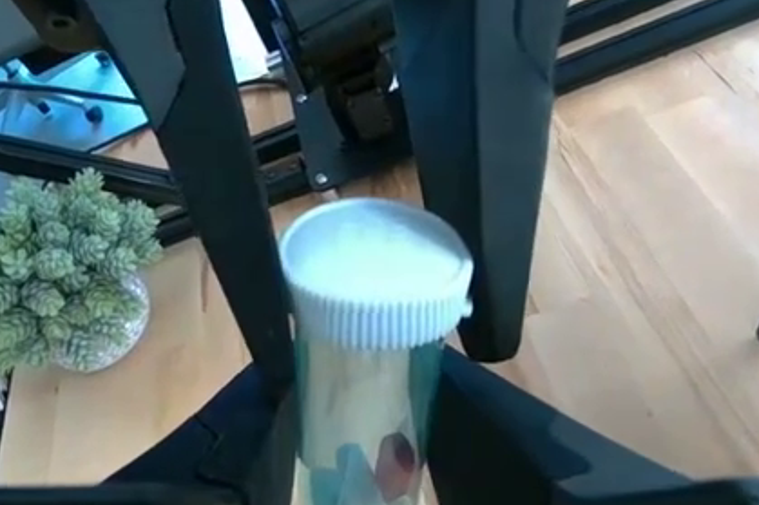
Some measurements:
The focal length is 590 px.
Query: Check whether the white cap seen at <375, 259> measures more than 6 cm from side to side. Reply YES or NO.
Result: NO
Query: Distance of the white cap seen at <375, 259> from the lens? Answer in cm. Leave out the unit.
Result: 8.0
